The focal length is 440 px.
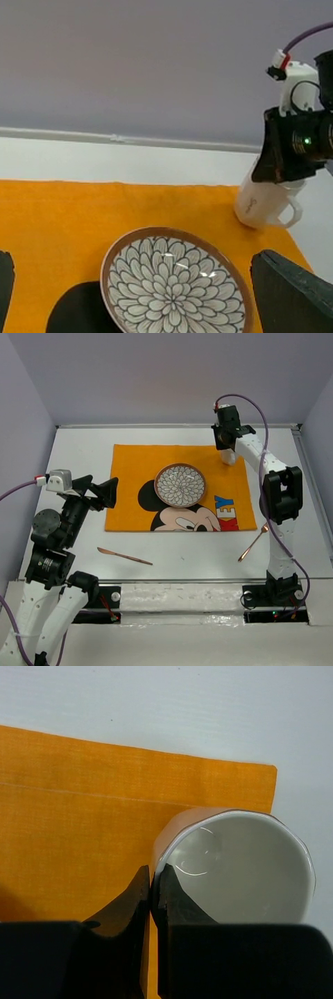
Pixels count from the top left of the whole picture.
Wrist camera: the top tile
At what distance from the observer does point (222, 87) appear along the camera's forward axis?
83.5cm

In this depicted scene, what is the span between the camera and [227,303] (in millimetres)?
568

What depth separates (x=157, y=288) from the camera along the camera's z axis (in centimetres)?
55.6

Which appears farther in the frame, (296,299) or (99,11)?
(99,11)

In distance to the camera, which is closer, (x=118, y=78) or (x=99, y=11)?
(x=99, y=11)

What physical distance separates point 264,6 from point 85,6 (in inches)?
11.75

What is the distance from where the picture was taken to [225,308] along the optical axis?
1.842 feet

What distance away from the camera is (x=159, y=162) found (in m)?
0.794

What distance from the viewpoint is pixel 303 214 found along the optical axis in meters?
0.825

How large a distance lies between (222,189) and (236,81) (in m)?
0.207

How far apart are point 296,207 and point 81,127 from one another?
0.392 metres

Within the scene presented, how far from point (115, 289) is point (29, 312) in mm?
105

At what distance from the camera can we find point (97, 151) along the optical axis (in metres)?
0.751

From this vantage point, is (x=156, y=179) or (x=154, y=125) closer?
(x=156, y=179)

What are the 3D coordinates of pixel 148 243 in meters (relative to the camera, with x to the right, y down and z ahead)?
(-0.025, 0.106, 0.592)

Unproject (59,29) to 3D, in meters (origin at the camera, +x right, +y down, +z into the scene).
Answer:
(-0.157, -0.200, 0.653)

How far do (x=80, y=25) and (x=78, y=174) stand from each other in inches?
8.72

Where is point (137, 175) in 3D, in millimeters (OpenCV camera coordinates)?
(-50, 16, 740)

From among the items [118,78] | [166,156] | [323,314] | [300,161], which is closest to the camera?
[323,314]

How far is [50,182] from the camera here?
646mm

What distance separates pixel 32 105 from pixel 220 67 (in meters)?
0.336

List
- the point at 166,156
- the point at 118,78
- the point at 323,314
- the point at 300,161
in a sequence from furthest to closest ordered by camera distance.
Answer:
the point at 166,156, the point at 118,78, the point at 300,161, the point at 323,314

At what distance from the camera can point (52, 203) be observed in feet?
2.021
